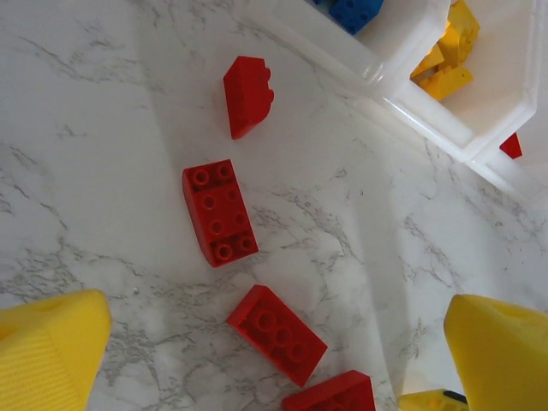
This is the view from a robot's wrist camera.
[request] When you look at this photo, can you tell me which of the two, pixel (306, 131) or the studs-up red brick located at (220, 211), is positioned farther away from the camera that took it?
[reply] Pixel (306, 131).
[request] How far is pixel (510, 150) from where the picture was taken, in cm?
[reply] Estimated at 36.2 centimetres.
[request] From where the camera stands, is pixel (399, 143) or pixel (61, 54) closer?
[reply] That would be pixel (61, 54).
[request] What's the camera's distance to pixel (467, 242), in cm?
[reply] It's roughly 34.9 centimetres from the lens.
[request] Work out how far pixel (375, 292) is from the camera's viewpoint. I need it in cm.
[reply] Around 28.3 centimetres.
